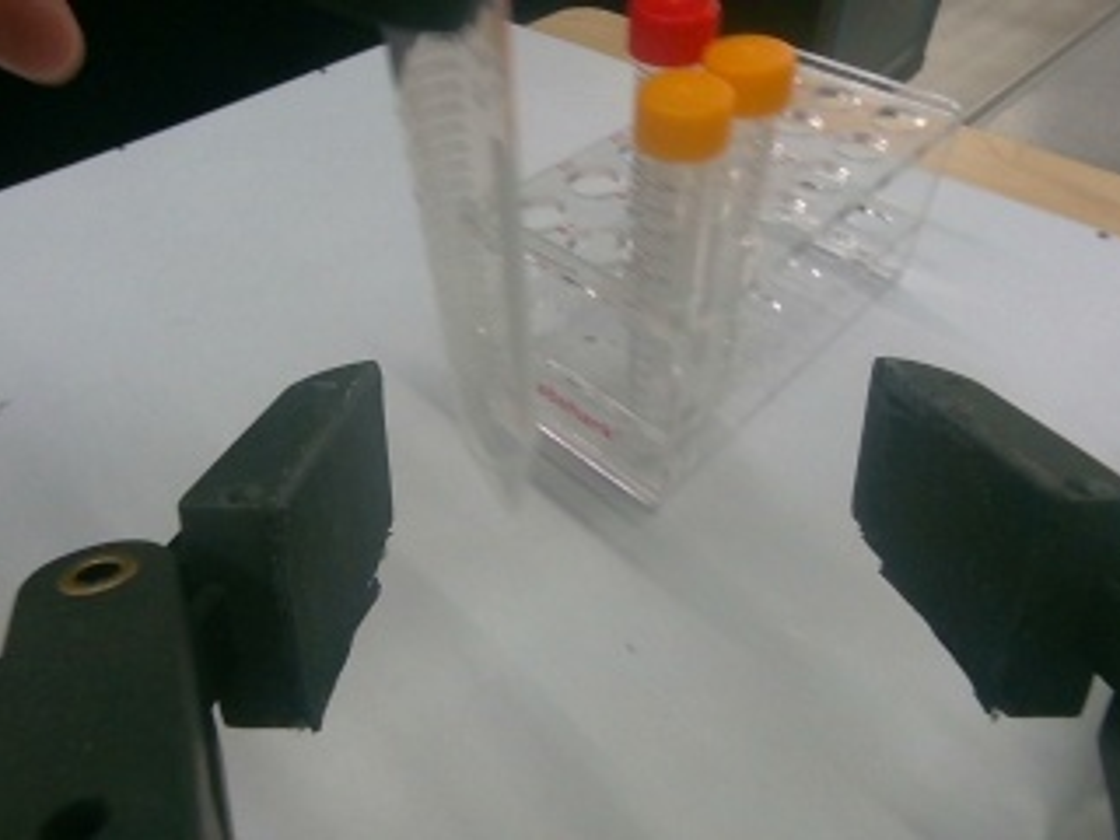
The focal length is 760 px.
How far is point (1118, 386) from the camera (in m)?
0.266
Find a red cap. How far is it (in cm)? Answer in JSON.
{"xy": [677, 36], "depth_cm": 17.2}
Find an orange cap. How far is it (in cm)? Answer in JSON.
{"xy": [687, 99], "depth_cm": 15.5}
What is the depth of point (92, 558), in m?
0.070
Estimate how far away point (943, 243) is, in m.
0.324
